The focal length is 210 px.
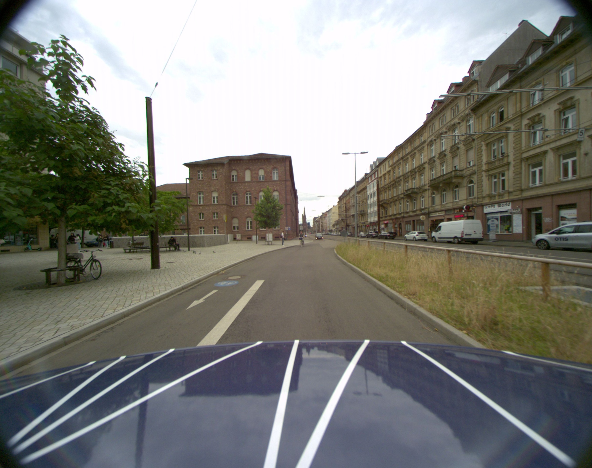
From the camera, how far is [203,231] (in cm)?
4016

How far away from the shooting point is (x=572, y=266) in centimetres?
810

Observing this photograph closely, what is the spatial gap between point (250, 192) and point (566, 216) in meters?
40.9

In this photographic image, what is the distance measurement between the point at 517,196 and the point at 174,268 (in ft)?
96.6

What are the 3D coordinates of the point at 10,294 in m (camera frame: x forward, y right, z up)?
(6.23, -8.58, -1.75)

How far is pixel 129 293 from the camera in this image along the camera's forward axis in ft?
19.4

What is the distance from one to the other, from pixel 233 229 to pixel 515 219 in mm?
40769

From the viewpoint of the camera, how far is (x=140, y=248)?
20226 mm

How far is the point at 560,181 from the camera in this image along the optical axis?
54.8ft

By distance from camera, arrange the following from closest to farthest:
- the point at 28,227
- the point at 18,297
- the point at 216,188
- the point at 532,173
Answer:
1. the point at 28,227
2. the point at 18,297
3. the point at 532,173
4. the point at 216,188

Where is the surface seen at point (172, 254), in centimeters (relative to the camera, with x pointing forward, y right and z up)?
(1745, -1047, -154)

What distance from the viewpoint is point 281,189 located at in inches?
1647

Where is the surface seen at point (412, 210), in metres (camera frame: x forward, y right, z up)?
(39.09, 21.60, 4.87)

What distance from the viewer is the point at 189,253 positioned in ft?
60.8

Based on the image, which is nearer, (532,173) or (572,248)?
(572,248)

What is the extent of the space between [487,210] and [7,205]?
33540 millimetres

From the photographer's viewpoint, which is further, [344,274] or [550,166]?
[550,166]

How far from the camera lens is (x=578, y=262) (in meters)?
8.81

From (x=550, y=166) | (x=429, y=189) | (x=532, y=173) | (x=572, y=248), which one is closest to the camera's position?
(x=572, y=248)

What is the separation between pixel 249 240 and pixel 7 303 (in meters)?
36.1

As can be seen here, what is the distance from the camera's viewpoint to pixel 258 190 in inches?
1652

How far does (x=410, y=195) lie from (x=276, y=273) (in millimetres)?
38513

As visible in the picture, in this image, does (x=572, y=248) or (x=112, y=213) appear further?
(x=572, y=248)
